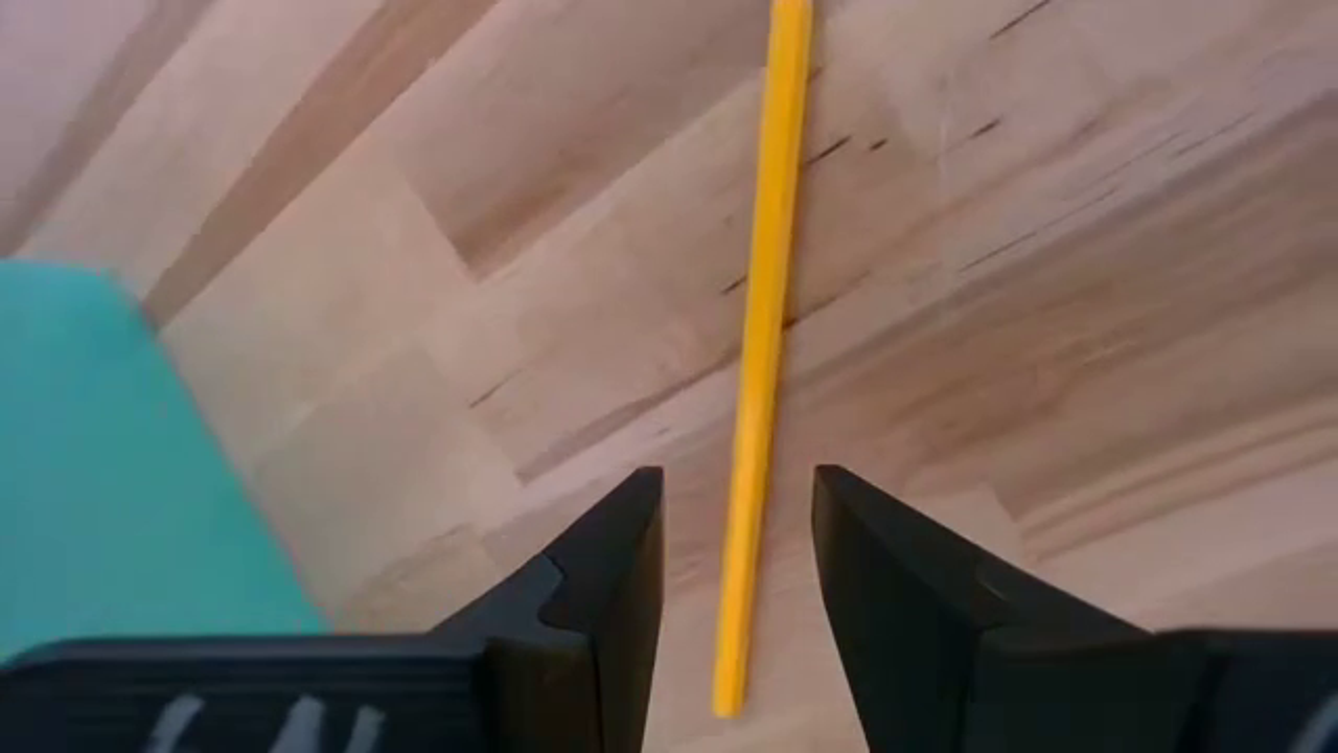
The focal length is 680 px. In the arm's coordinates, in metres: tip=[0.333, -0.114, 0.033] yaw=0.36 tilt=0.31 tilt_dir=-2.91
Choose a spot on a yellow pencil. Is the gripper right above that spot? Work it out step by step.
Yellow pencil: pixel (757, 337)
Spot straight below the gripper: (791, 402)
Offset right in the picture ≈ -0.007 m
Offset up in the picture ≈ 0.015 m
Picture right, in the arm's axes = (cos(yaw), sin(yaw)) = (cos(0.36), sin(0.36)) = (0.936, 0.352)
Picture up, in the arm's axes = (-sin(yaw), cos(yaw)) = (-0.352, 0.936)
Move = offset right · picture right + offset up · picture up = -0.007 · (0.936, 0.352) + 0.015 · (-0.352, 0.936) = (-0.012, 0.012) m
New position = tip + move = (0.333, -0.114) + (-0.012, 0.012) = (0.321, -0.102) m
Distance to move = √((-0.012)² + 0.012²) = 0.017 m
Lined up (within 0.02 m)? 0.017 < 0.02, so yes
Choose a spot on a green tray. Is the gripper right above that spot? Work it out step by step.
Green tray: pixel (105, 461)
Spot straight below the gripper: (791, 402)
Offset right in the picture ≈ -0.170 m
Offset up in the picture ≈ -0.024 m
Picture right, in the arm's axes = (cos(yaw), sin(yaw)) = (cos(0.36), sin(0.36)) = (0.936, 0.352)
Picture up, in the arm's axes = (-sin(yaw), cos(yaw)) = (-0.352, 0.936)
Move = offset right · picture right + offset up · picture up = -0.170 · (0.936, 0.352) + (-0.024) · (-0.352, 0.936) = (-0.151, -0.082) m
New position = tip + move = (0.333, -0.114) + (-0.151, -0.082) = (0.182, -0.196) m
Distance to move = √((-0.151)² + (-0.082)²) = 0.172 m
Lined up (within 0.02 m)? 0.172 ≥ 0.02, so no
